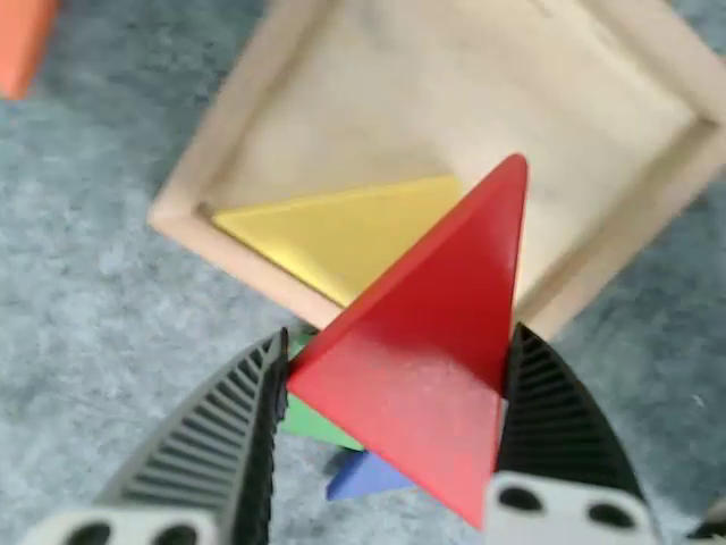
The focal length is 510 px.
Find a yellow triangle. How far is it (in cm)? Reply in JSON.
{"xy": [336, 241], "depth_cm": 15.0}
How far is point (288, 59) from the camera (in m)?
0.134
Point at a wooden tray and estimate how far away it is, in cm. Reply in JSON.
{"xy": [346, 93], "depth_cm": 13.9}
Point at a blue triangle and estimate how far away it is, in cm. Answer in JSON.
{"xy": [366, 474], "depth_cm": 18.7}
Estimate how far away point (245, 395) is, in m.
0.101
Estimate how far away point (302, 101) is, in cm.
14.0
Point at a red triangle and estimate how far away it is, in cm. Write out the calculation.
Pixel: (404, 371)
Edges: (333, 323), (507, 342)
Span in pixels = sqrt((507 - 333)^2 + (342 - 323)^2) = 175 px
Actual span ≈ 4.1 cm
Depth = focal length * actual span / span in pixels = 510 * 4.1 / 175 = 11.9 cm
